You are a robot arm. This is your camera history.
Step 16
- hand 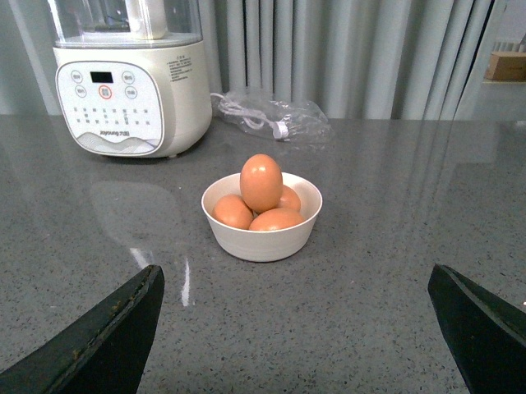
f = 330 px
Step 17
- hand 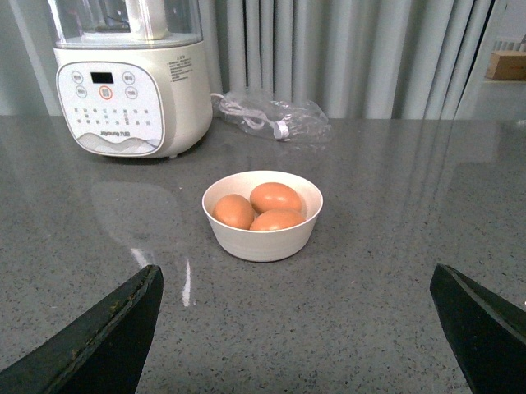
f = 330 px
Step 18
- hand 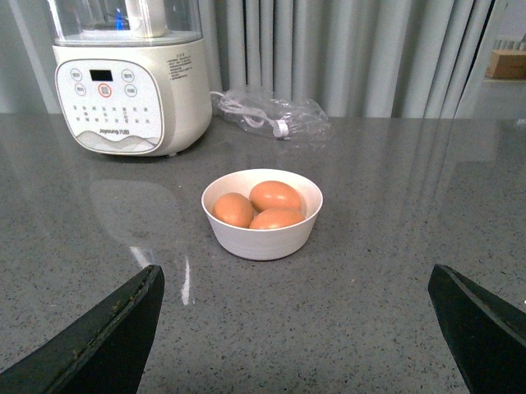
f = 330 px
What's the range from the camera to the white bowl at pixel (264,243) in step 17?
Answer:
286 mm.
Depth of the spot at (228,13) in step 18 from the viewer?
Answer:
620 mm.
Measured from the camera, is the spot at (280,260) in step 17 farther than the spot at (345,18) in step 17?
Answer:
Nope.
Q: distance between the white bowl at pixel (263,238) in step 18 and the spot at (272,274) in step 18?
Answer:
37 mm.
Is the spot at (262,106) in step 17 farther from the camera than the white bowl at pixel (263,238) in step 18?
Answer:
Yep.
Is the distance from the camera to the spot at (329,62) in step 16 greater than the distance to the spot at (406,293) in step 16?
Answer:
Yep.
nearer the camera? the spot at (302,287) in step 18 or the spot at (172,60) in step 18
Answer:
The spot at (302,287) in step 18.
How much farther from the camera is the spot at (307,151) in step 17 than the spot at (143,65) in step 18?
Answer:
139 mm.
